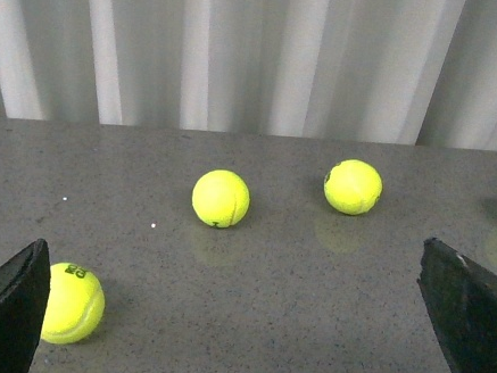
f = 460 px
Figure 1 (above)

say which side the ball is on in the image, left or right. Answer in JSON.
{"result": "left"}

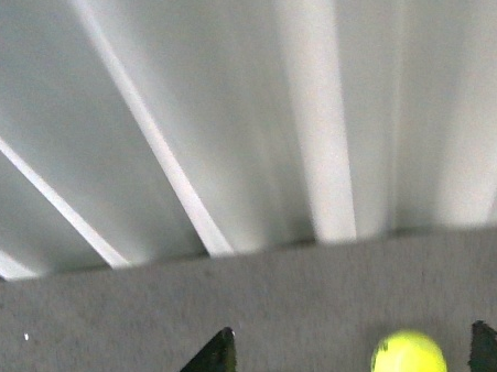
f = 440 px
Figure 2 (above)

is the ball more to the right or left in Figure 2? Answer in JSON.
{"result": "right"}

